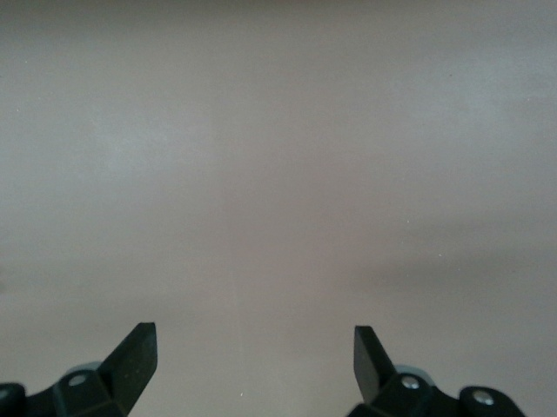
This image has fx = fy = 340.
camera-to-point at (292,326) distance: 58.8 centimetres.
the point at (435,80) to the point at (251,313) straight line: 48.9 centimetres.
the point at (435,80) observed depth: 52.5 centimetres.
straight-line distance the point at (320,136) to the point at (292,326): 32.8 centimetres.
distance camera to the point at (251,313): 58.7 centimetres.
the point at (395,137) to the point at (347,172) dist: 9.4 centimetres.
